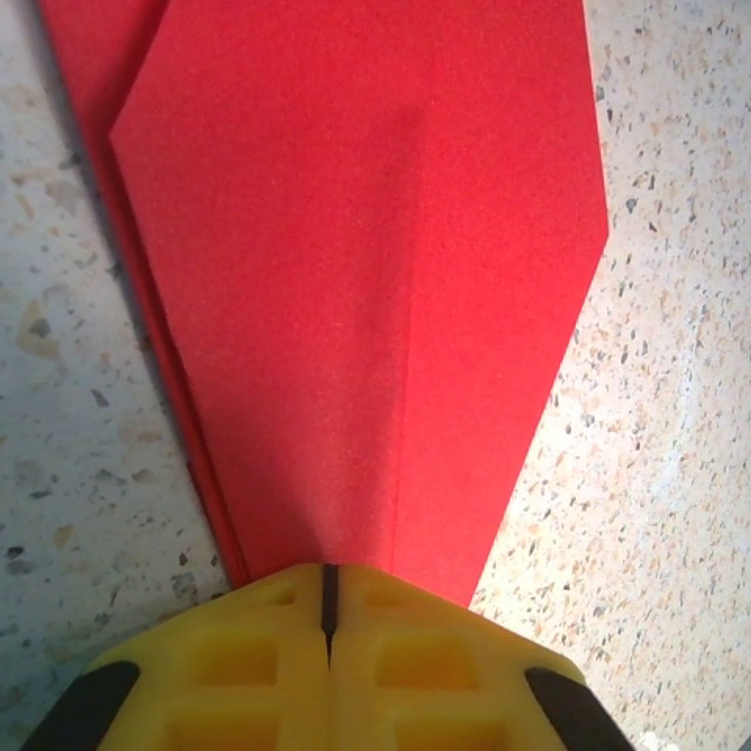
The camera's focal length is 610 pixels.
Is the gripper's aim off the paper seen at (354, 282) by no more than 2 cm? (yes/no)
No
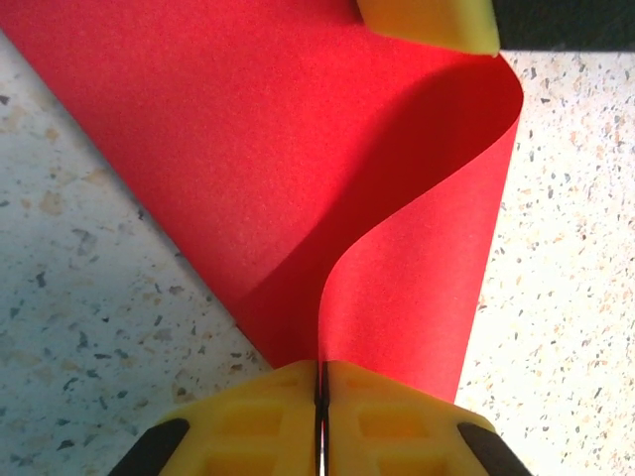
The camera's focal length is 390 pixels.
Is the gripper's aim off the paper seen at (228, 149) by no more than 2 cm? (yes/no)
No
